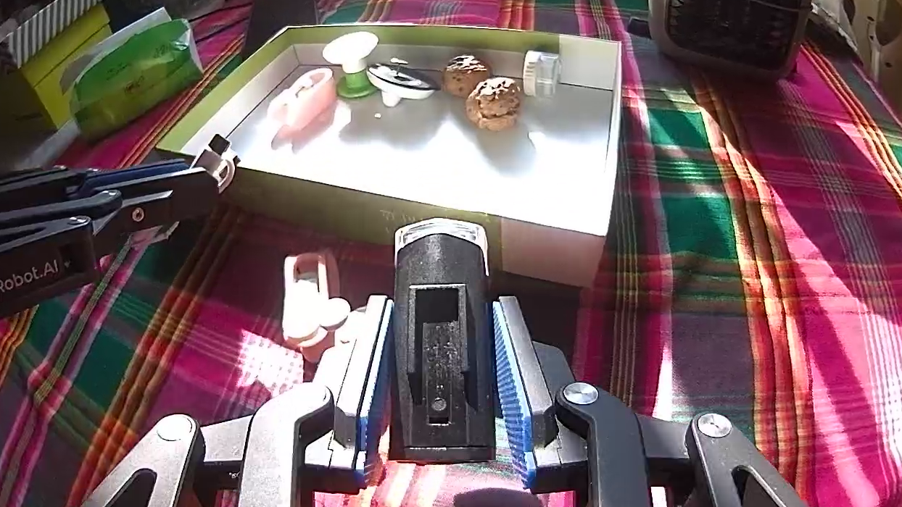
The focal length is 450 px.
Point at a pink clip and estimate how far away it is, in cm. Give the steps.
Position in the image: (309, 95)
Endpoints: (278, 122), (333, 77)
Size in the image = sqrt((333 - 278)**2 + (122 - 77)**2) = 71 px
Real size ~ 4.6 cm
Distance = focal length * real size / size in the image = 450 * 4.6 / 71 = 29.2 cm
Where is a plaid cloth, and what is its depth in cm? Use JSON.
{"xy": [789, 275], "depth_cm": 15.6}
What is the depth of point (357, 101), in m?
0.284
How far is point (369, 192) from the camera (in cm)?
17.2
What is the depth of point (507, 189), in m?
0.215
